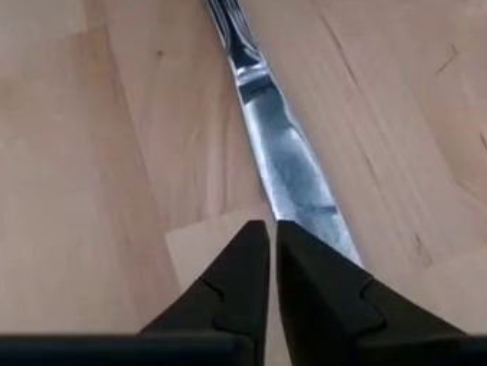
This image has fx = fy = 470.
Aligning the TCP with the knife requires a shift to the right.
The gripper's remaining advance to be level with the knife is 0.037 m.
